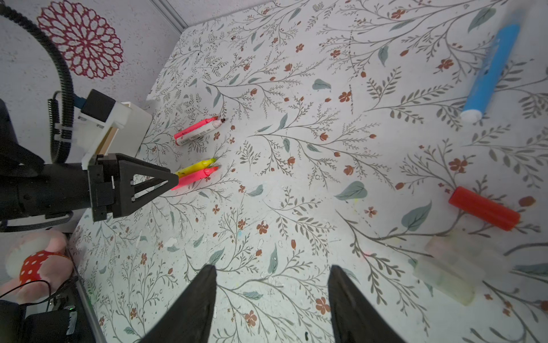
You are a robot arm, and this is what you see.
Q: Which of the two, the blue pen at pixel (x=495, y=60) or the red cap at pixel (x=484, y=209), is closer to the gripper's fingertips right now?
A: red cap
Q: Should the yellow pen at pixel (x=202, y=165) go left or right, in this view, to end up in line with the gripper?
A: right
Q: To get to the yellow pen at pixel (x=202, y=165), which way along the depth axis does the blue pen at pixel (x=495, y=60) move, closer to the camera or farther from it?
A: farther
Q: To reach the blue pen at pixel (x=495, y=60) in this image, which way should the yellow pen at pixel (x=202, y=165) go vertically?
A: up
